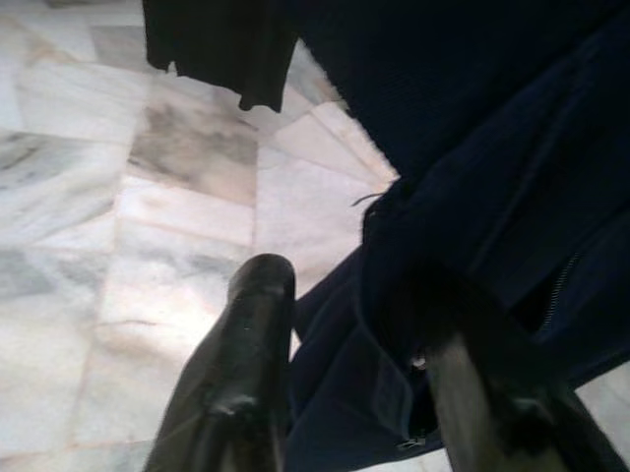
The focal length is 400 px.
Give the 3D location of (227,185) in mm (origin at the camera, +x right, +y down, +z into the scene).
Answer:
(-222, -119, 962)

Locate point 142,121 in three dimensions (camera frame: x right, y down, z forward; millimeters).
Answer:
(-450, -286, 1008)

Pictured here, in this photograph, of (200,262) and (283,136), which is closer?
(200,262)

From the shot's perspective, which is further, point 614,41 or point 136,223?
point 136,223

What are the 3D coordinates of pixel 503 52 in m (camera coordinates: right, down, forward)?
(0.030, -0.030, 0.065)

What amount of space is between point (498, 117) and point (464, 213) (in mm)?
19

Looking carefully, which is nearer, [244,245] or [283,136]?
[244,245]

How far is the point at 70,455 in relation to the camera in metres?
0.59

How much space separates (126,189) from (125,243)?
0.14 m

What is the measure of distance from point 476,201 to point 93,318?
0.78 meters

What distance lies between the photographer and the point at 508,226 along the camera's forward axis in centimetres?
8.3

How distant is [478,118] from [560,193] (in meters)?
0.03

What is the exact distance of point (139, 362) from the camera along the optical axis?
2.259 ft

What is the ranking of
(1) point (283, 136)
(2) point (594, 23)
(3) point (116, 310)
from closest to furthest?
(2) point (594, 23) < (3) point (116, 310) < (1) point (283, 136)

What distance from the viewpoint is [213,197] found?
0.93 meters

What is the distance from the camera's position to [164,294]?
2.528 feet

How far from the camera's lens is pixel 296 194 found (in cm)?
100.5

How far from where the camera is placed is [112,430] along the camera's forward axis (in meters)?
0.62

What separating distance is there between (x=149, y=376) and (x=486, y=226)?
2.377ft

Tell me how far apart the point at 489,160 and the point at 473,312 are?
28 mm

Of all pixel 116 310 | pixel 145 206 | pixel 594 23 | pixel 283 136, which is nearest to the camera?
pixel 594 23

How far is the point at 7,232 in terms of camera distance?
0.76m

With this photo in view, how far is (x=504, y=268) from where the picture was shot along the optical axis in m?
0.10
